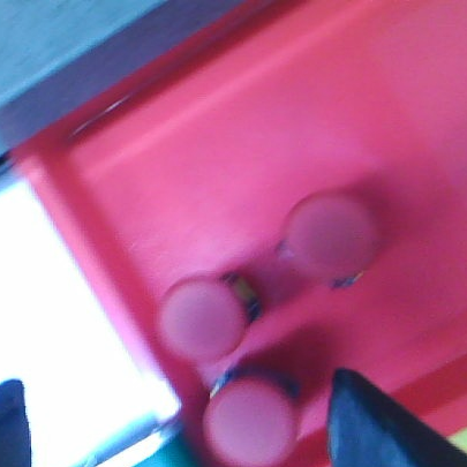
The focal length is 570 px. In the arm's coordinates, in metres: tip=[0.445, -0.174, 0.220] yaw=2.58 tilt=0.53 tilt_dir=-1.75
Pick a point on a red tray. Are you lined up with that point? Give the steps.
Red tray: at (403, 104)
Spot straight below the gripper: (252, 376)
Offset right in the picture ≈ 0.078 m
Offset up in the picture ≈ 0.135 m
Picture right, in the arm's axes = (cos(yaw), sin(yaw)) = (cos(2.58), sin(2.58)) = (-0.846, 0.533)
Picture up, in the arm's axes = (-sin(yaw), cos(yaw)) = (-0.533, -0.846)
Move = offset right * picture right + offset up * picture up = 0.078 * (-0.846, 0.533) + 0.135 * (-0.533, -0.846) = (-0.138, -0.073) m
Target = tip + move = (0.445, -0.174) + (-0.138, -0.073) = (0.307, -0.247) m
Length of the move = sqrt((-0.138)^2 + (-0.073)^2) = 0.156 m
Lined up (within 0.02 m)? 0.156 >= 0.02, so no
